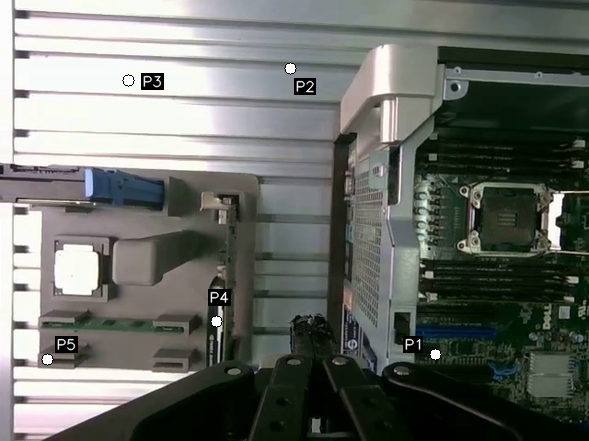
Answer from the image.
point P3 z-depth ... 0.371 meters
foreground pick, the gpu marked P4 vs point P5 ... the gpu marked P4
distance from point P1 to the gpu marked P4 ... 0.228 meters
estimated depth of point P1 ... 0.370 meters
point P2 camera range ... 0.374 meters
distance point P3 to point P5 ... 0.292 meters
